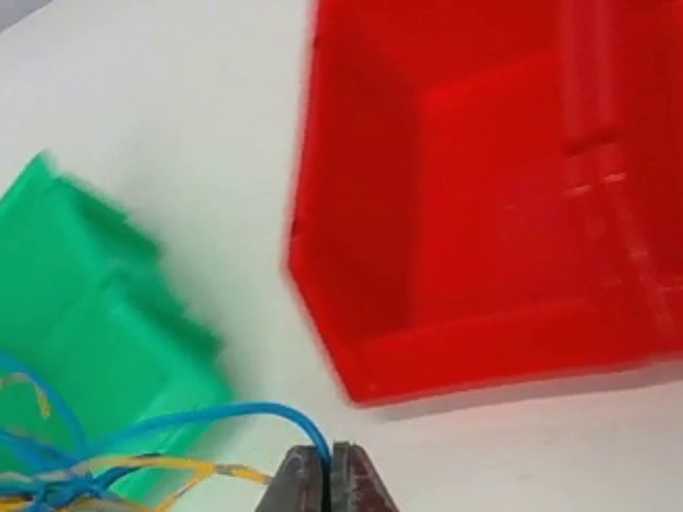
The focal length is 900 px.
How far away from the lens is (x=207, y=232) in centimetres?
50.9

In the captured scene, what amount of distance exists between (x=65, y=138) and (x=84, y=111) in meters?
0.023

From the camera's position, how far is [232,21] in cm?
59.0

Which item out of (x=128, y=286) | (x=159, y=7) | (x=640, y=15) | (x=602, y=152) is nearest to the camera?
(x=602, y=152)

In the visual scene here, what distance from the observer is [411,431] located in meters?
0.372

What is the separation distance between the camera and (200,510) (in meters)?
0.418

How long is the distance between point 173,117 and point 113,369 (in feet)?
0.565

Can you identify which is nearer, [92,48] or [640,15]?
[640,15]

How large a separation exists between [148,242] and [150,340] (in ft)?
0.424

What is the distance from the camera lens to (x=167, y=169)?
22.02 inches

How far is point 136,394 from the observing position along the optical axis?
0.478 m

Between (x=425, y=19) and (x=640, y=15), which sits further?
(x=425, y=19)

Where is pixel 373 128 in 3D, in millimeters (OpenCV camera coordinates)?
(14, -56, 407)

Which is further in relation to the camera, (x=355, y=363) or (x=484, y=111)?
(x=484, y=111)

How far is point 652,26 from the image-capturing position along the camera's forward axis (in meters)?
0.357

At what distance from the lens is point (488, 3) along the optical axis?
397 mm

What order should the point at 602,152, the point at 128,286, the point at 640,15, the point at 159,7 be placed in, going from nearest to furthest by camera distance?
the point at 602,152
the point at 640,15
the point at 128,286
the point at 159,7

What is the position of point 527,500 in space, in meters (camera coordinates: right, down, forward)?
(0.070, 0.092, 0.330)

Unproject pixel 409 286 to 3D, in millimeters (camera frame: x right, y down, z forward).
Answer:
(30, 14, 400)

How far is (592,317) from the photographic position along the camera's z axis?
0.301 m

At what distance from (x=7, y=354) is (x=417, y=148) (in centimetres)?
26.4

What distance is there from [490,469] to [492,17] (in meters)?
0.194

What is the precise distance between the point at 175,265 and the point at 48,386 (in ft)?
0.341
